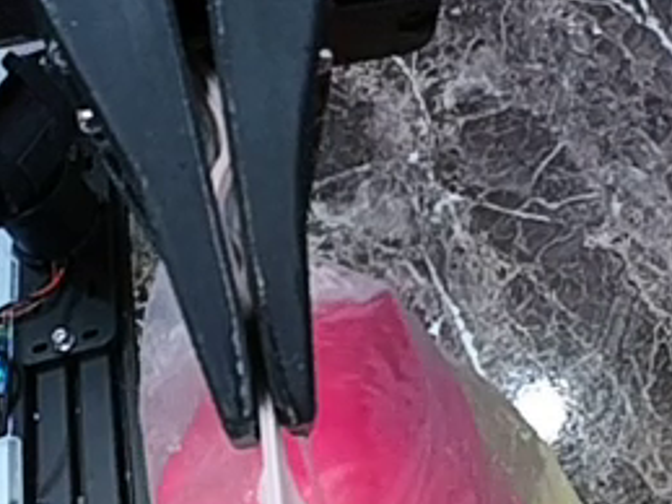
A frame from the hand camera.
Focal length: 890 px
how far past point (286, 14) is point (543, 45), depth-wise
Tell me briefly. Depth-wise, point (543, 45) exceeds point (286, 14) by 477 millimeters.
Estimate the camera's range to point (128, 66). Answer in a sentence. As far as I can tell, point (128, 66) is 108 millimeters from the camera.
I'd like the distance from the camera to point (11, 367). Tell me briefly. The camera is separated from point (11, 367) by 534 millimeters.
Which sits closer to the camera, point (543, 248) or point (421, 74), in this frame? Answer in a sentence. Of the two, point (543, 248) and point (421, 74), the one nearest the camera is point (543, 248).
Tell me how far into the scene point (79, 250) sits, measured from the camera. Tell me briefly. The range from the camera to point (79, 250) is 561 millimeters.
